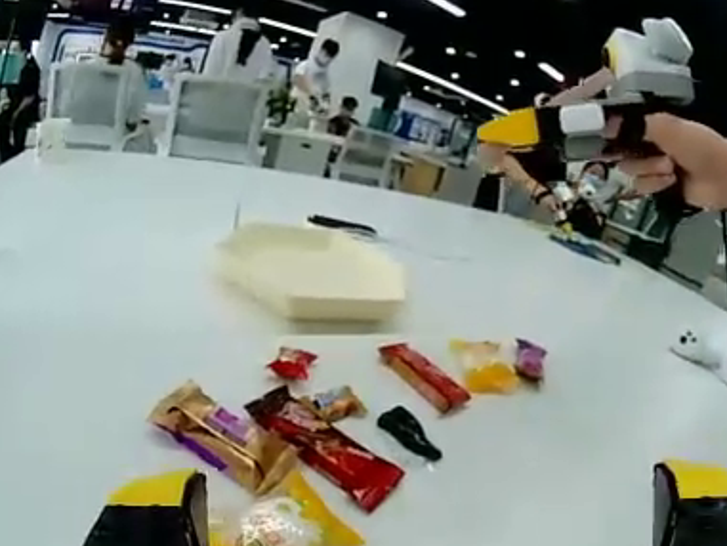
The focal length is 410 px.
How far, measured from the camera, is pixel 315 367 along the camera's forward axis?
11.97 inches

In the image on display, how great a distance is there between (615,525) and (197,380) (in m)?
0.297

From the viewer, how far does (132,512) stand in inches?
2.88

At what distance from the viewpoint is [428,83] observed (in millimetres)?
5328

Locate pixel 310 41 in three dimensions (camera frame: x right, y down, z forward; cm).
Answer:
(-96.3, -365.3, 565.0)

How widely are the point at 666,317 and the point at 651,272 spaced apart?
90.8cm

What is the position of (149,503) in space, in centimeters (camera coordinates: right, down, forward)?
(-5.5, 5.5, 7.8)

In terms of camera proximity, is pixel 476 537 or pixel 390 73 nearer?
pixel 476 537

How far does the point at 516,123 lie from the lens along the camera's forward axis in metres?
0.267

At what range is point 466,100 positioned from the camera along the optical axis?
5252 millimetres

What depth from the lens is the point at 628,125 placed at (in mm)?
230

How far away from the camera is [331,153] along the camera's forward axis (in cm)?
300.7

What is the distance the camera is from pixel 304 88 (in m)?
3.804

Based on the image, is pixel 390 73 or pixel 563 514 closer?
pixel 563 514

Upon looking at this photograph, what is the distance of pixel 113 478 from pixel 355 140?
121.25 inches

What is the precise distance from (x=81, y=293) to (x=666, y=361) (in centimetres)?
76.9

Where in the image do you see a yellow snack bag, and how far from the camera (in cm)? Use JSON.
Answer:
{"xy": [270, 541], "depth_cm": 14.0}

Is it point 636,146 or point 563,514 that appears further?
point 636,146
